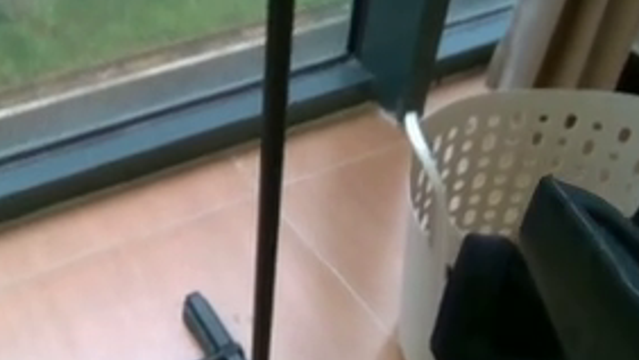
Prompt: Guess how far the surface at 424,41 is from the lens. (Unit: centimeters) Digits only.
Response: 132.3

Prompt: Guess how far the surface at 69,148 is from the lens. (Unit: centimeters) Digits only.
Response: 116.7

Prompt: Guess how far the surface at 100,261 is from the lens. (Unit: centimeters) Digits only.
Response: 107.4

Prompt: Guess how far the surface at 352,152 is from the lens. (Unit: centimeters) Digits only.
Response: 134.6

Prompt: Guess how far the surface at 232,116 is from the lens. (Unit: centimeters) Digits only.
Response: 126.6

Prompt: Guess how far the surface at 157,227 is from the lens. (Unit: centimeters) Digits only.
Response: 114.2

